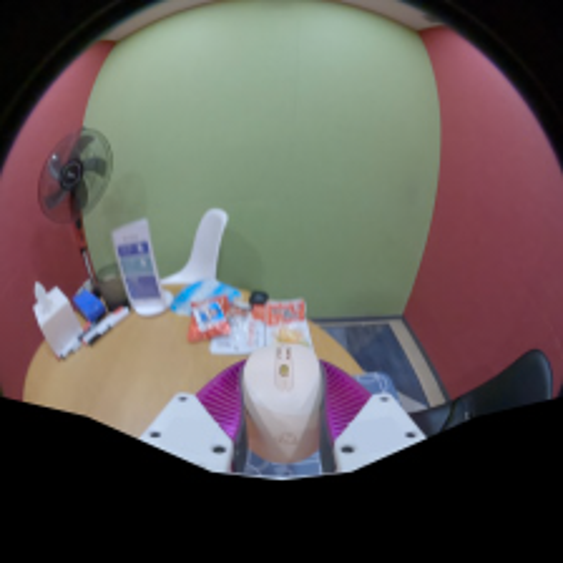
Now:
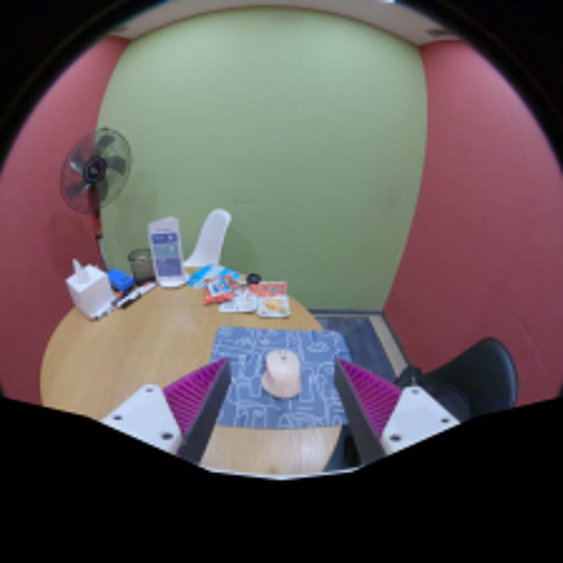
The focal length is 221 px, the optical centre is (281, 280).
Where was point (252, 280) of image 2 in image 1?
[256, 300]
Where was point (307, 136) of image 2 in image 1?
[313, 122]
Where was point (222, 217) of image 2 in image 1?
[218, 219]
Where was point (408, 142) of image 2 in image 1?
[423, 127]
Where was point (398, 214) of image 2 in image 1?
[418, 208]
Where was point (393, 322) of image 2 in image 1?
[415, 328]
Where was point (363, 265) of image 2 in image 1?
[382, 266]
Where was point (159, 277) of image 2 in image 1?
[133, 301]
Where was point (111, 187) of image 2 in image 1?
[91, 192]
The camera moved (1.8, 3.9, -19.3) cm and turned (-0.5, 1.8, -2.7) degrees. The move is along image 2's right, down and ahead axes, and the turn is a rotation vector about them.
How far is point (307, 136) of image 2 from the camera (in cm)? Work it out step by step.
In image 1: (313, 122)
Lens distortion: too large to triangulate
Depth ≈ 107.3 cm
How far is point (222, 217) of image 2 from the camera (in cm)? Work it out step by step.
In image 1: (218, 219)
Lens distortion: small
With the camera's turn undone = (218, 219) rotated by (0.5, -1.8, 2.7) degrees = (213, 213)
Parallax in x = 213 - 222 = -9 px, too small to triangulate
Depth ≈ 102.0 cm
